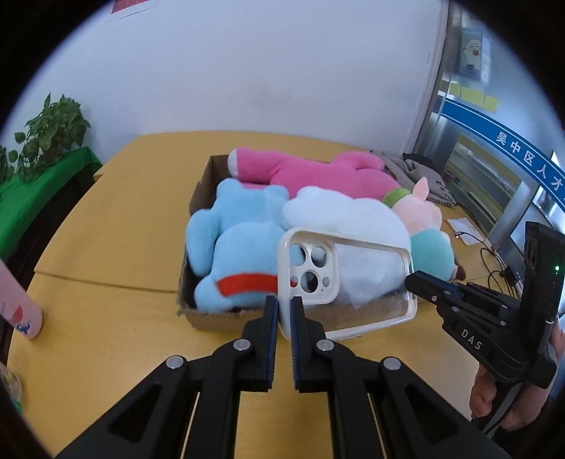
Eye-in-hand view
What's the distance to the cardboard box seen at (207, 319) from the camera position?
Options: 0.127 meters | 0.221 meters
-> 0.221 meters
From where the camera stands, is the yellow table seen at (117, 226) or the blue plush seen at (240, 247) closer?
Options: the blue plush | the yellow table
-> the blue plush
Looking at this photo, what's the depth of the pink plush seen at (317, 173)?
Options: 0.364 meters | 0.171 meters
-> 0.364 meters
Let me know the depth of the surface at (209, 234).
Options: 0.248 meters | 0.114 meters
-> 0.248 meters
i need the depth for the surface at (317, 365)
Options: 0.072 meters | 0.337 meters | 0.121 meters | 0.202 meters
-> 0.072 meters
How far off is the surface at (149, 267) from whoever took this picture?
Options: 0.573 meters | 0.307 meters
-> 0.307 meters
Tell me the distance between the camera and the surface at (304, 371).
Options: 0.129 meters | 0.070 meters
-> 0.070 meters
